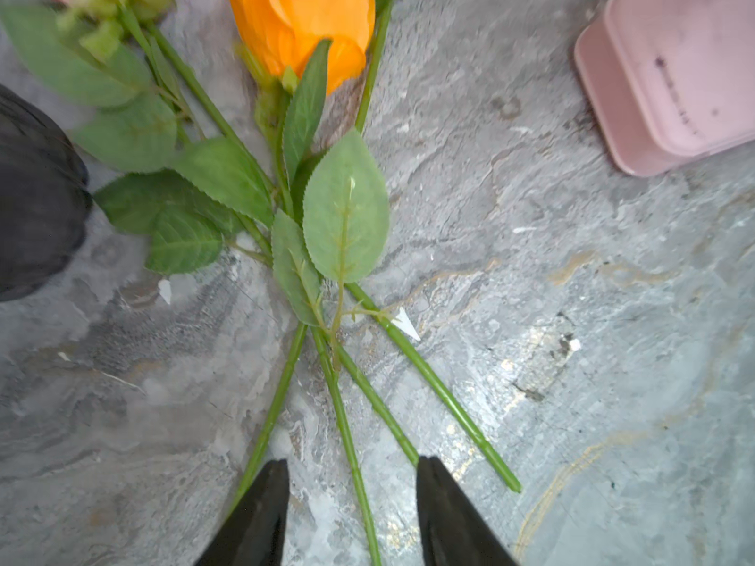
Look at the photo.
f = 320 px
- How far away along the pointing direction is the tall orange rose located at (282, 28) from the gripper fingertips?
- approximately 9.3 centimeters
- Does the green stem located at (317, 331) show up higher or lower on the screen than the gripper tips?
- higher
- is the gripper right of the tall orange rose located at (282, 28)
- yes
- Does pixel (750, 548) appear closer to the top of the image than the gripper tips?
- no
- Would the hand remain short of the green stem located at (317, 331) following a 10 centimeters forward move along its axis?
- no
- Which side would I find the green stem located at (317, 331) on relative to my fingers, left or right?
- left
